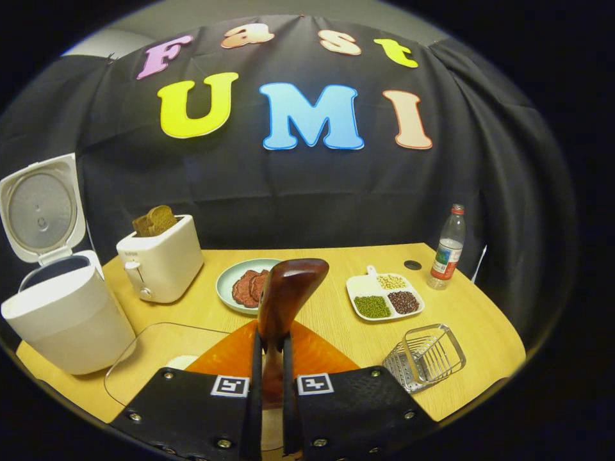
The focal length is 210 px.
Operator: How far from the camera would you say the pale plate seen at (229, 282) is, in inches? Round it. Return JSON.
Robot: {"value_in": 18}
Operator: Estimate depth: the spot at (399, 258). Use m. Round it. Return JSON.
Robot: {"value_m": 0.59}
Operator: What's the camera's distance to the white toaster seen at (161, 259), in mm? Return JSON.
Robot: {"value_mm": 328}
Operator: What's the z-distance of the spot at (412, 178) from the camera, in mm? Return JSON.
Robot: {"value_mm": 699}
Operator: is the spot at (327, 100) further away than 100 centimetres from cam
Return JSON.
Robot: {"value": false}
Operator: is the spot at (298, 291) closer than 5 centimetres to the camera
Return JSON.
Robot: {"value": false}
